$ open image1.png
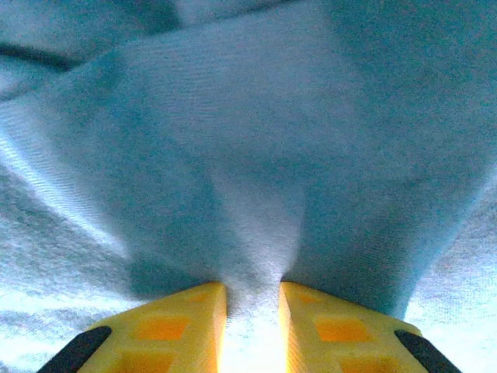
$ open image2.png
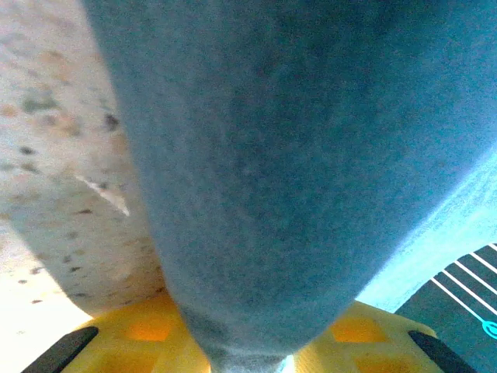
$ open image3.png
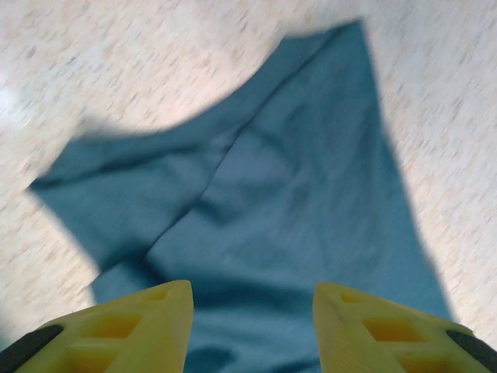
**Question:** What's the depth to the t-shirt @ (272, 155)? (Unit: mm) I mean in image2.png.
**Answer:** 39

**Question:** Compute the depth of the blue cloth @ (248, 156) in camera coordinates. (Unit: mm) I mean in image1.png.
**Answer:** 72

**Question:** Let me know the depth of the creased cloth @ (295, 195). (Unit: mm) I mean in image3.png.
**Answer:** 227

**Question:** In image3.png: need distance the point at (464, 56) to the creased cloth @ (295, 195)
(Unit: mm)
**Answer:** 165

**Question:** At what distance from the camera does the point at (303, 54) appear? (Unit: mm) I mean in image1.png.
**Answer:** 62

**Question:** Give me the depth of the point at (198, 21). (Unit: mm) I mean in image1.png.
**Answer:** 56

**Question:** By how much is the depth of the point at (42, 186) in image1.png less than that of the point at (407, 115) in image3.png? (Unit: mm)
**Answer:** 159

